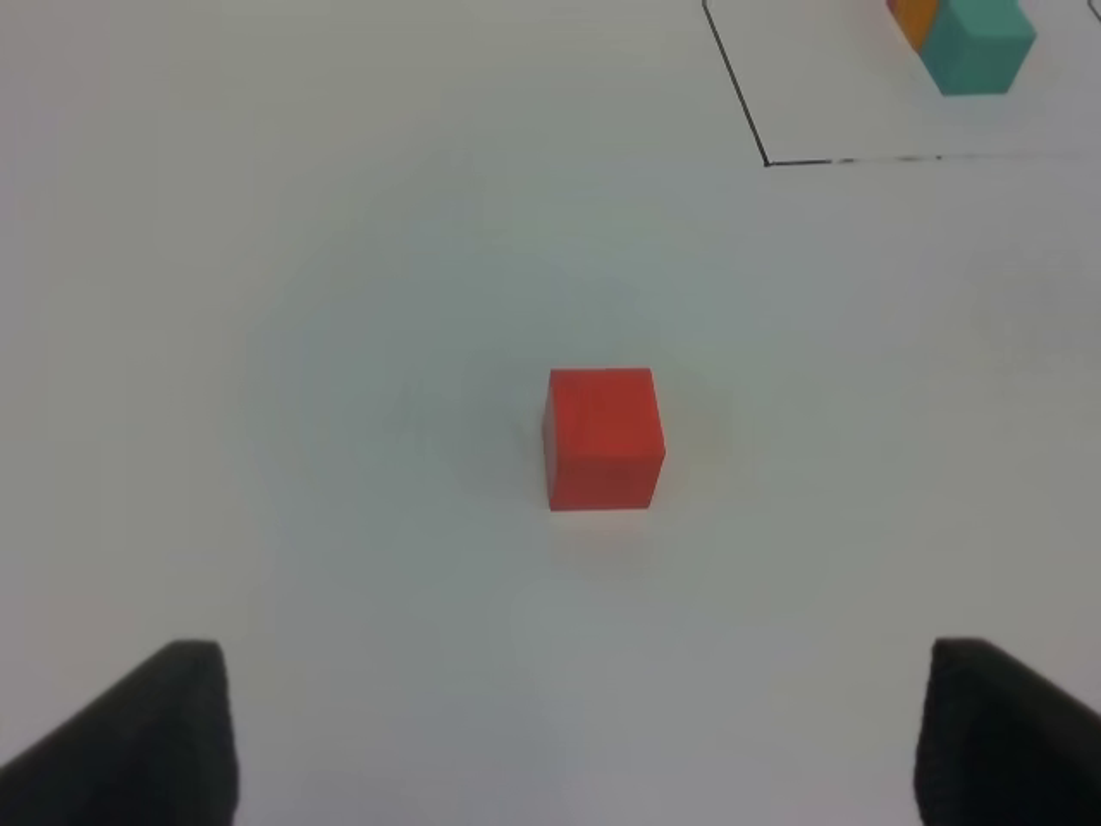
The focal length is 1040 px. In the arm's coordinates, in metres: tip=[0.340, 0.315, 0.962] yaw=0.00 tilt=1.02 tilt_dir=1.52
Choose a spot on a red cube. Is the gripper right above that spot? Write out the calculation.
Red cube: pixel (604, 439)
Spot straight below the gripper: below the picture
Error right in the picture: about 0.029 m
Error up in the picture: about 0.160 m
Picture right, in the arm's axes = (cos(yaw), sin(yaw)) = (cos(0.00), sin(0.00)) = (1.000, 0.000)
Picture up, in the arm's axes = (-sin(yaw), cos(yaw)) = (0.000, 1.000)
Move = error right * picture right + error up * picture up = 0.029 * (1.000, 0.000) + 0.160 * (0.000, 1.000) = (0.029, 0.160) m
Goal = tip + move = (0.340, 0.315) + (0.029, 0.160) = (0.369, 0.475) m
Length of the move = sqrt(0.029^2 + 0.160^2) = 0.163 m
Lined up (within 0.02 m)? 0.163 >= 0.02, so no
